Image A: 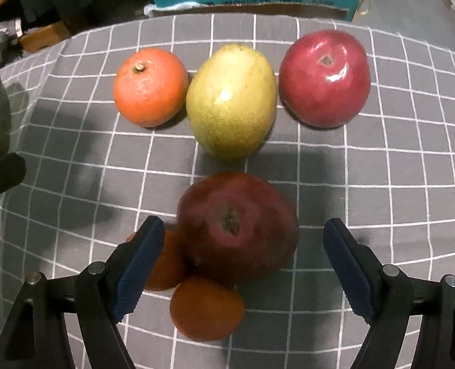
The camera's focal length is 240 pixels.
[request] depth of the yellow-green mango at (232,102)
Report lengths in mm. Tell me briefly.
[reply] About 133 millimetres from the camera.
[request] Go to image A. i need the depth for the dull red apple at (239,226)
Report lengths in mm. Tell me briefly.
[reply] Roughly 114 millimetres.
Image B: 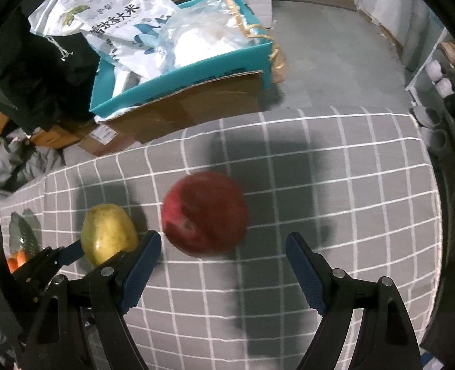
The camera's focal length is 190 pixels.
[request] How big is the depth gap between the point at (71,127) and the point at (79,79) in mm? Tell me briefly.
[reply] By about 261 millimetres.
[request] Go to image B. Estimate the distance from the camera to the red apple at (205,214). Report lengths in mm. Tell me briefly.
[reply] About 122 millimetres.
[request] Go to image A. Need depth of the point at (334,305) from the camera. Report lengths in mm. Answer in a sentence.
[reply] The depth is 146 millimetres.
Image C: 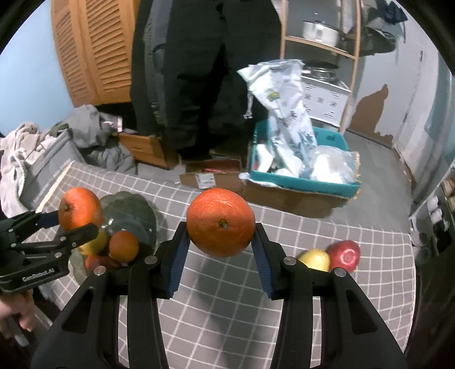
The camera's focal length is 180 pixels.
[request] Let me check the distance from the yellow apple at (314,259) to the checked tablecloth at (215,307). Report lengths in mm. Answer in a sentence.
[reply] My estimate is 182 millimetres.
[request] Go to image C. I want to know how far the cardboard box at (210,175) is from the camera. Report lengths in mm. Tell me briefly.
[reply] 724 millimetres or so.
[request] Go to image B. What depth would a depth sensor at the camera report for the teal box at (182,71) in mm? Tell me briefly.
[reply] About 247 millimetres.
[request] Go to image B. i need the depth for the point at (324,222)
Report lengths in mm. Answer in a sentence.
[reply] I'd estimate 163 millimetres.
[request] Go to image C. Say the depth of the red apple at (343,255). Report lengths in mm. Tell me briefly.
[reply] Maybe 233 millimetres.
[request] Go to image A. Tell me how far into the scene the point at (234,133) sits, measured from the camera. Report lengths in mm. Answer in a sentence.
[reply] The depth is 143 millimetres.
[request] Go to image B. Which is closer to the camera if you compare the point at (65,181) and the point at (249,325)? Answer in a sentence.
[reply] The closer one is the point at (249,325).
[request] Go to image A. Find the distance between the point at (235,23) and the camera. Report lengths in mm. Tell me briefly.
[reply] Estimated at 187 millimetres.
